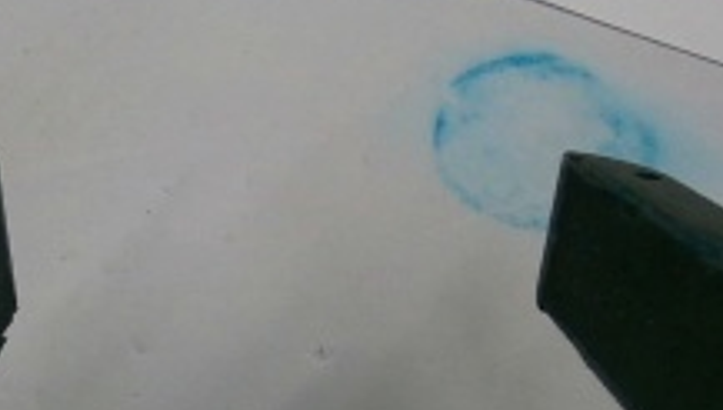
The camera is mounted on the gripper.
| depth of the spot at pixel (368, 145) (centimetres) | 16.9 |
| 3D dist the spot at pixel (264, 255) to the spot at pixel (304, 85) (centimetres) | 4.9 |
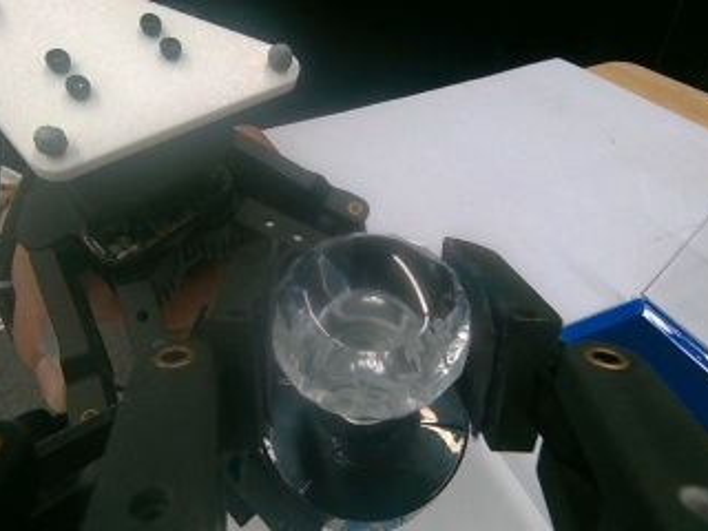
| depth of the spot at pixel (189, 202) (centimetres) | 14.3 |
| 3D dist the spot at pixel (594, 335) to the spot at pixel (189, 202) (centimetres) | 22.0 |
